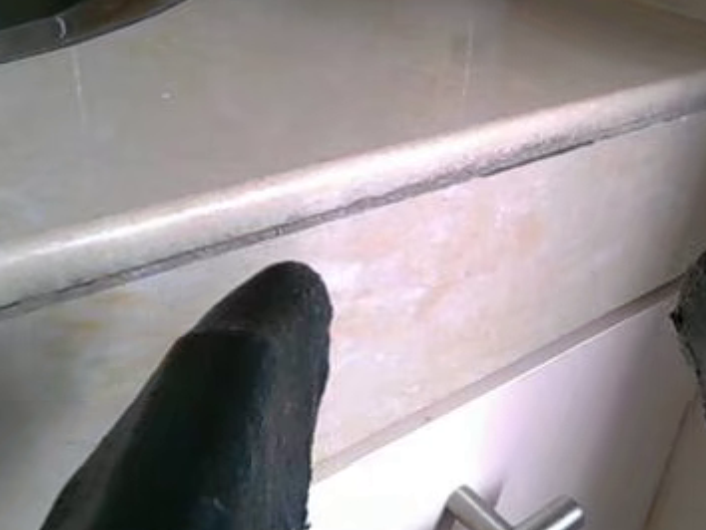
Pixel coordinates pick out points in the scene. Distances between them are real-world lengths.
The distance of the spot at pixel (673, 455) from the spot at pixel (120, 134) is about 29.3 centimeters.
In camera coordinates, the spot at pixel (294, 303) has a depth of 9.4 centimeters.
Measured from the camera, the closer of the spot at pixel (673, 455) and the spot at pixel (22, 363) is the spot at pixel (22, 363).
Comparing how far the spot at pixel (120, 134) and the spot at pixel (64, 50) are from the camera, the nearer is the spot at pixel (120, 134).
